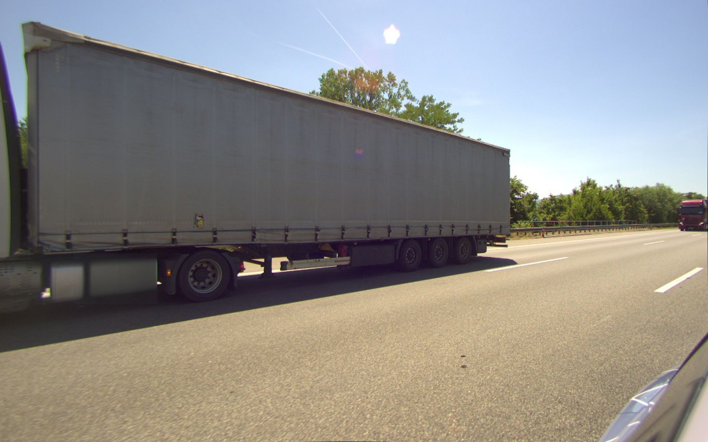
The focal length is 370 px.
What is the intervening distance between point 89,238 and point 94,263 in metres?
0.72

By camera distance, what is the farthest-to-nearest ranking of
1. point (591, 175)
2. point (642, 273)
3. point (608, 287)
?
point (591, 175), point (642, 273), point (608, 287)

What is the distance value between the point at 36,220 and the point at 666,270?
14015mm

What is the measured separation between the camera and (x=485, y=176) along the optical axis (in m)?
12.5

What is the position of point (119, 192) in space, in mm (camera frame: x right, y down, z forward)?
(-3551, -369, 5664)

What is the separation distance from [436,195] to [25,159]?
9112mm

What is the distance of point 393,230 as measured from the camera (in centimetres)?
958

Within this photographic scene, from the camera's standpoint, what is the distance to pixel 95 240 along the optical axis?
546cm

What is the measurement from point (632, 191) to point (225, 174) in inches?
2991

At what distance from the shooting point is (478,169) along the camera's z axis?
12.3m

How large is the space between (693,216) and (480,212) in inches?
2047

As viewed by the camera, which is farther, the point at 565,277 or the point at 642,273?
the point at 642,273

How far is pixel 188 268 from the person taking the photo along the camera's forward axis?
21.0 feet

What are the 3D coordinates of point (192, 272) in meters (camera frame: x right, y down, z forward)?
(-2.93, 0.99, 6.83)

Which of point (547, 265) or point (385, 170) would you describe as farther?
point (547, 265)

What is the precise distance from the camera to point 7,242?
4872 millimetres

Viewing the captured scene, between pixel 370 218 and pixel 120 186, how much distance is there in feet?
17.5

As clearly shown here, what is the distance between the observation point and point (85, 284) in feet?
18.0

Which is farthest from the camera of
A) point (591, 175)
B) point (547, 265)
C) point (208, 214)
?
point (591, 175)

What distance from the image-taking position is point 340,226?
8.46 metres

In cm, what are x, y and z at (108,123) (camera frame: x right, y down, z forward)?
(-365, -137, 555)

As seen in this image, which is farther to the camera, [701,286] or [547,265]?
[547,265]

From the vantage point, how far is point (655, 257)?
13.2 metres
